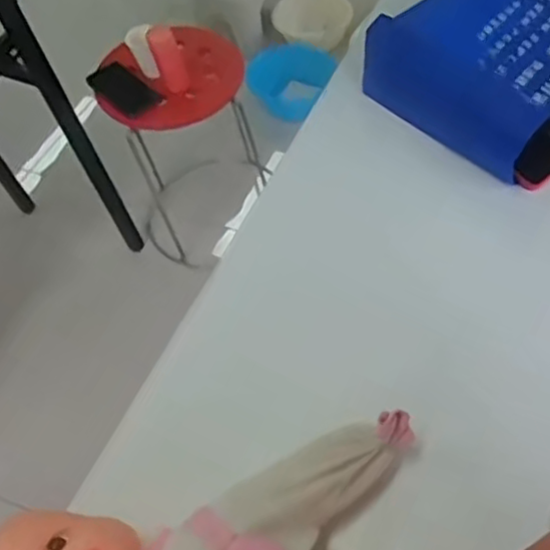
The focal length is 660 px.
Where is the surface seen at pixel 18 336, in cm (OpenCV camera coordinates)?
(-71.9, 19.1, 207.4)

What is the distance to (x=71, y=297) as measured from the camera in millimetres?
2096

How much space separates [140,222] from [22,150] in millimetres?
412

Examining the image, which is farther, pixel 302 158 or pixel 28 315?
pixel 28 315

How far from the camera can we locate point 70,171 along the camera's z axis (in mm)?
1965

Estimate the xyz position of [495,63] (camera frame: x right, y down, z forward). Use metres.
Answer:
(0.281, -0.263, 0.815)

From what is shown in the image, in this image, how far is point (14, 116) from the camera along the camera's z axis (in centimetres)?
183.9

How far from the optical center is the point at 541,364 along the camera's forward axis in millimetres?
804

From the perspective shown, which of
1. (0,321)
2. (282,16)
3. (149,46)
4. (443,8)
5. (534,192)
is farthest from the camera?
(282,16)

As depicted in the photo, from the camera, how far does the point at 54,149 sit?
201.9cm

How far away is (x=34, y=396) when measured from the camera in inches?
81.36

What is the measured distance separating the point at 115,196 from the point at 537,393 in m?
1.16

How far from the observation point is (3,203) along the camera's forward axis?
2.00m

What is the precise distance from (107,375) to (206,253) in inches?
22.11

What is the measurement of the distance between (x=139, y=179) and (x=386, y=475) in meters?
1.22

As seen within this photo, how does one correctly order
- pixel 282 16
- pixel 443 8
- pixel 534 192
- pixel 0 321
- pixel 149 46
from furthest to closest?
pixel 282 16 > pixel 0 321 > pixel 149 46 > pixel 443 8 > pixel 534 192

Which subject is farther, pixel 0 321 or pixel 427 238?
pixel 0 321

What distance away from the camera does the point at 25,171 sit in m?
2.07

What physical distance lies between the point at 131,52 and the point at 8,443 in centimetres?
119.8

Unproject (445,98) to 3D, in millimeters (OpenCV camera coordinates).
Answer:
(206, -205, 771)

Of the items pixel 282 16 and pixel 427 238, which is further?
pixel 282 16

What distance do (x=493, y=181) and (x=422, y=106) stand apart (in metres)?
0.13

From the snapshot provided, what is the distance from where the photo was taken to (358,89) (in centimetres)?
85.8
